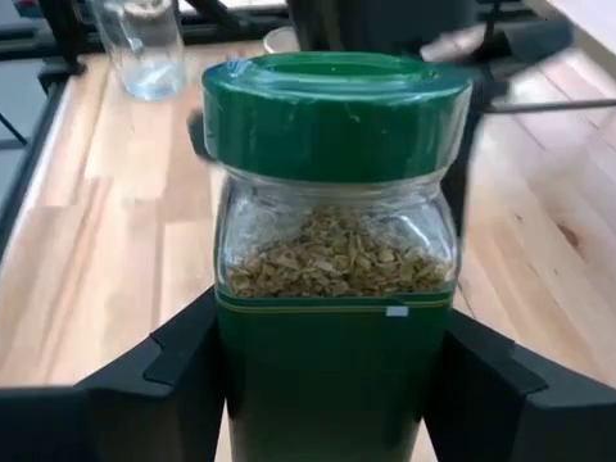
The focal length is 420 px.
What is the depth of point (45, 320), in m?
0.323
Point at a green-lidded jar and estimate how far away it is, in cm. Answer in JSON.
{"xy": [334, 126], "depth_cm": 5.5}
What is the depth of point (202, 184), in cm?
42.0
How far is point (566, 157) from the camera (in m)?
0.436
